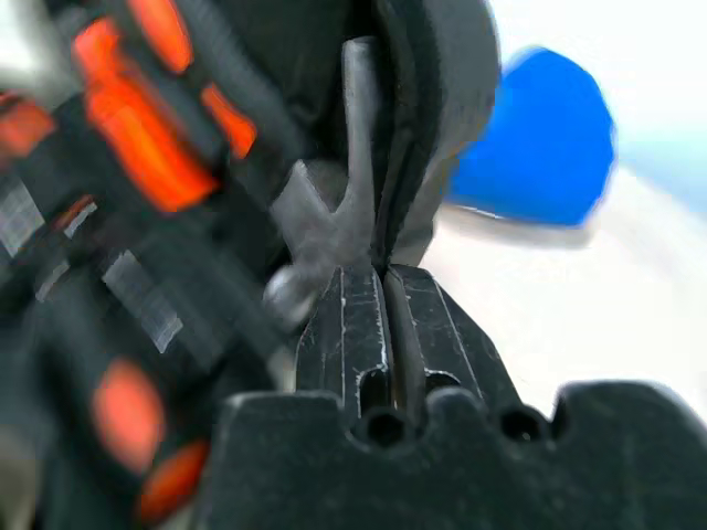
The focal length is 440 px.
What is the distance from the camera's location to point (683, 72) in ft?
1.52

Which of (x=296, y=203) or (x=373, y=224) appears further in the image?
(x=296, y=203)

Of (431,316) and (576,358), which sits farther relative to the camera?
(576,358)

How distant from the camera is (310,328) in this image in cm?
7.8

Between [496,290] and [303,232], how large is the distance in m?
0.14

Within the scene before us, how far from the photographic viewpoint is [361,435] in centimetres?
6.3

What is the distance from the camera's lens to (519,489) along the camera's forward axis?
5.0 centimetres

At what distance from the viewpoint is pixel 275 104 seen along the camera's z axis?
0.402 ft

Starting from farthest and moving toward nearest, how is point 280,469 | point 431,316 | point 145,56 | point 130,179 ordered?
point 130,179 → point 145,56 → point 431,316 → point 280,469

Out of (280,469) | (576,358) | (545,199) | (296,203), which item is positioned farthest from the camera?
(545,199)

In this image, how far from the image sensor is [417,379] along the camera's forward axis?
0.218ft

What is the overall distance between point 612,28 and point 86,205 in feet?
1.84

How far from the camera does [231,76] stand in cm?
12.8

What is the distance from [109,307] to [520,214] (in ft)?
0.78

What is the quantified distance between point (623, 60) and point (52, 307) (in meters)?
0.59

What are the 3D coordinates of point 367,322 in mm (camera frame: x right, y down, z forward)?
(3, 10, 75)

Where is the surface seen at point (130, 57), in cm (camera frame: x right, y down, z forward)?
(-8.7, -8.3, 17.3)

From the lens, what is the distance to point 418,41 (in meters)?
0.08

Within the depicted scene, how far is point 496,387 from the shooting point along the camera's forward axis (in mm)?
65

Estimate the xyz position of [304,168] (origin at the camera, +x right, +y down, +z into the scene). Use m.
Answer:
(-0.012, -0.026, 0.118)

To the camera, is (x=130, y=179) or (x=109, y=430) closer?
(x=109, y=430)

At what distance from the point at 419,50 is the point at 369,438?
0.226 feet
